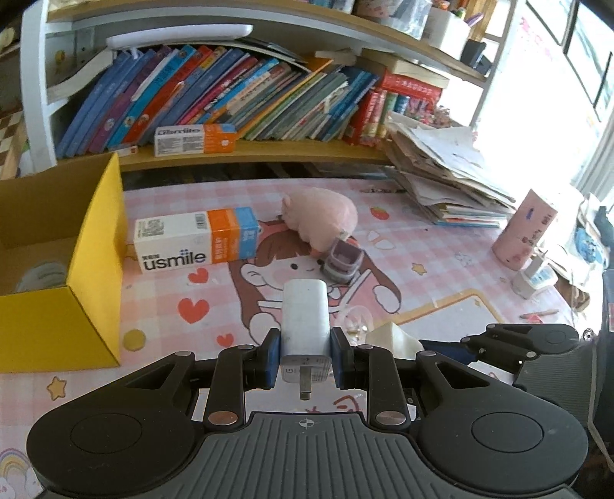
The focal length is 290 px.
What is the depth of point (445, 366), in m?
0.08
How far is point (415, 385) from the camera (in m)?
0.09
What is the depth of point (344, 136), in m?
0.64
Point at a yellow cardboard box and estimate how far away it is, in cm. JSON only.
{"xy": [65, 213], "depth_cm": 28.2}
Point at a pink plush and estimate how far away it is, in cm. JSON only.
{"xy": [322, 215], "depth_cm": 35.5}
